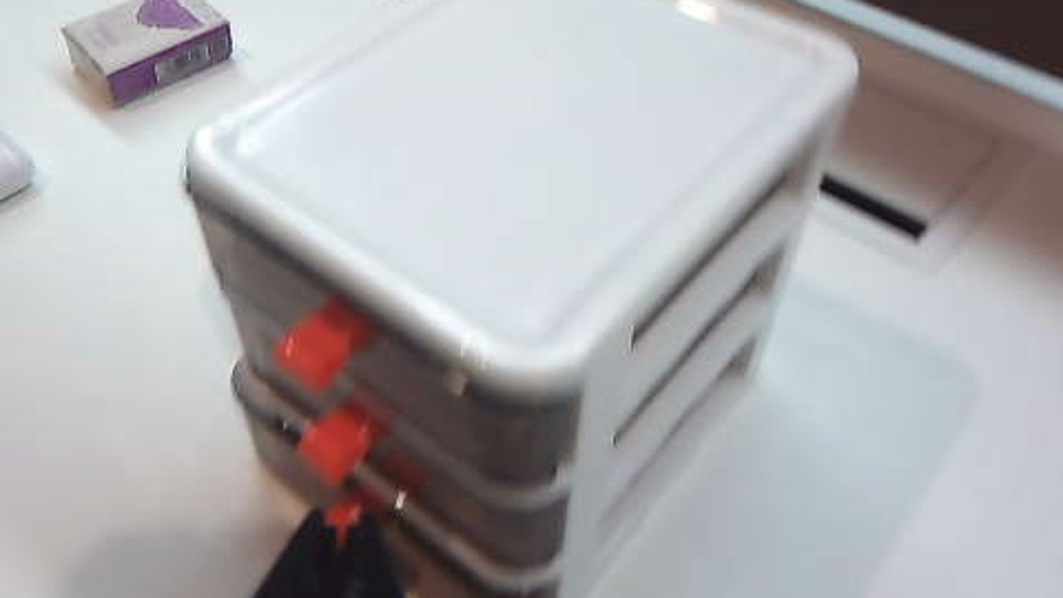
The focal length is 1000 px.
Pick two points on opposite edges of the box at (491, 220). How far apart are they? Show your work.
Physical span ≈ 17.3 cm
Opposite edges: (294, 78), (718, 384)
Apparent span = √((718 - 294)² + (384 - 78)²) = 523 px
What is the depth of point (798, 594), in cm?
34.2
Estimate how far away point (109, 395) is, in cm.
40.7
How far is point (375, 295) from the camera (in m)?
0.24
